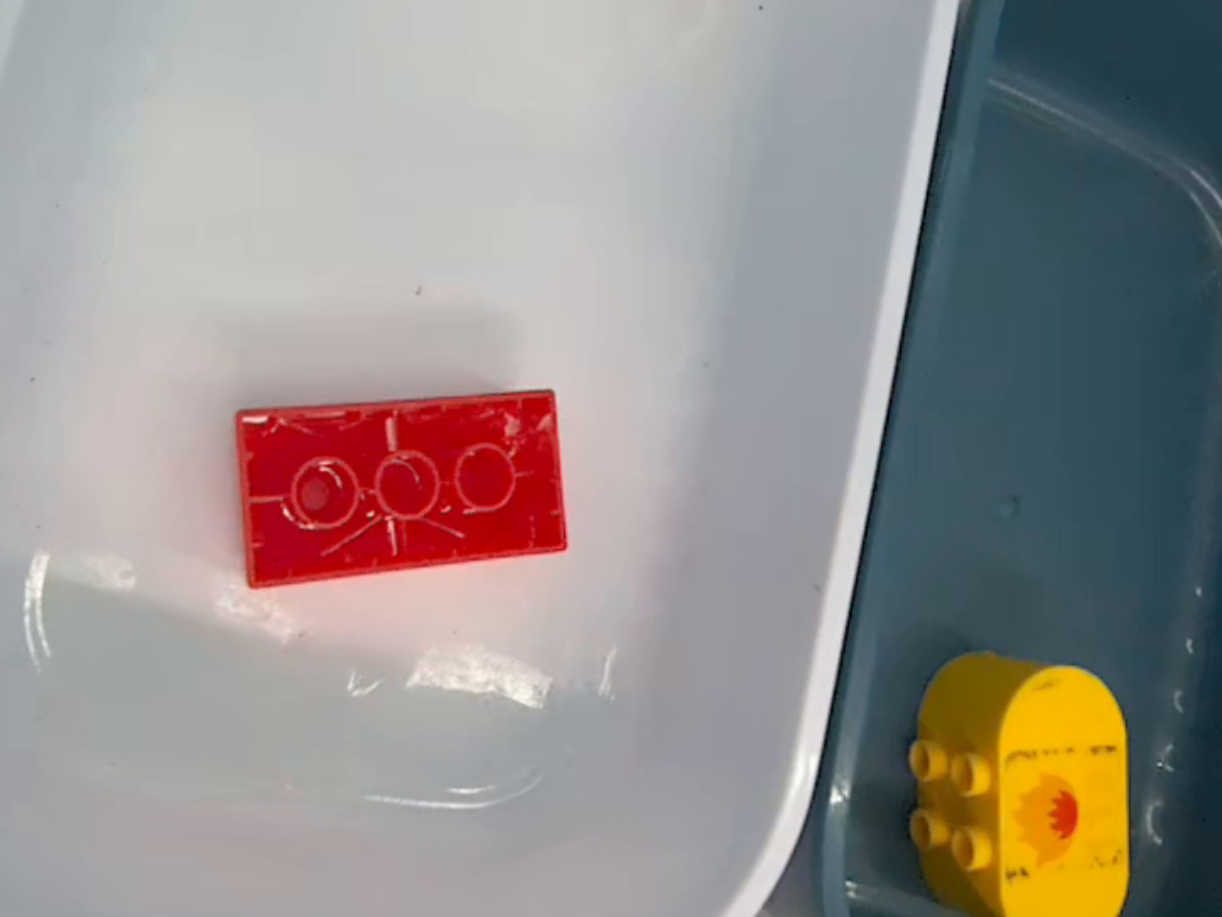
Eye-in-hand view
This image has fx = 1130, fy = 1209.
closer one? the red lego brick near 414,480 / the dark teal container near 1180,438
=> The red lego brick.
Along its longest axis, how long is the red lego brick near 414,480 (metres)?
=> 0.063 metres.
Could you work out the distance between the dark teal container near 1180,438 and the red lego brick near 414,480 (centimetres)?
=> 22.7 centimetres.
